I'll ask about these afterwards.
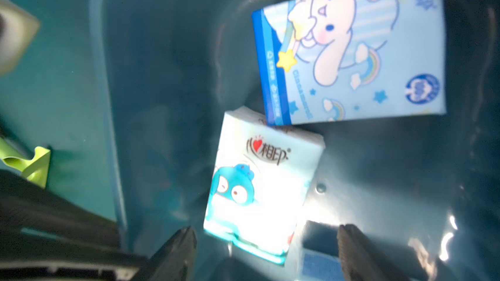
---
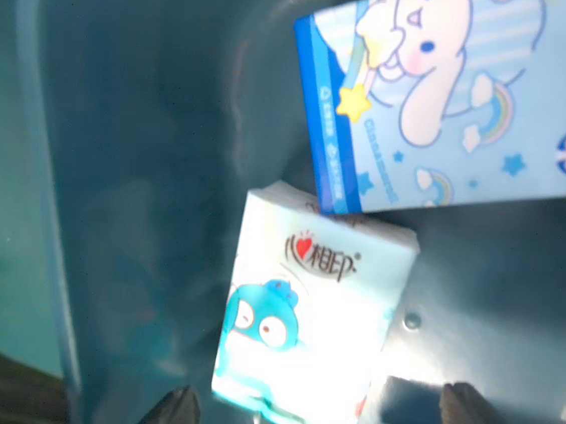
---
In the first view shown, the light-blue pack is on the right.
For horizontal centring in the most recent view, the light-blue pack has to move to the left.
